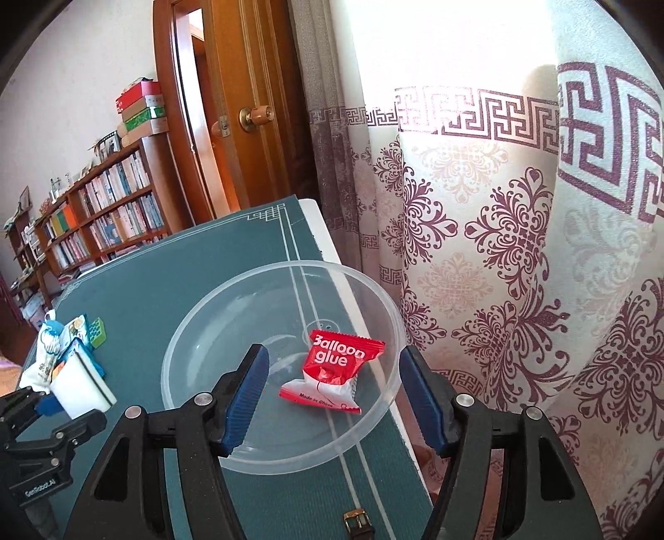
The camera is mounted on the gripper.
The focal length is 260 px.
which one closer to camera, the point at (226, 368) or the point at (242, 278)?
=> the point at (226, 368)
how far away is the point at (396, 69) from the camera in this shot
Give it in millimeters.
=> 182 mm
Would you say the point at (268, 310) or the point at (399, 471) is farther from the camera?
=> the point at (268, 310)
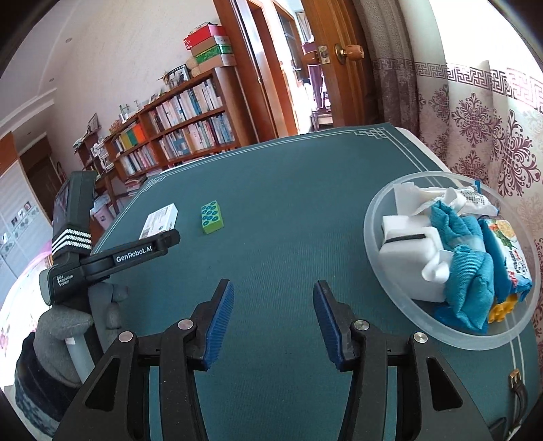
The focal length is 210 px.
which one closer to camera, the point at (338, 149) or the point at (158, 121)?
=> the point at (338, 149)
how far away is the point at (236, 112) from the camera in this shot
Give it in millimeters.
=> 1153 mm
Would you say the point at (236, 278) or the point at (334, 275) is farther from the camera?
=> the point at (236, 278)
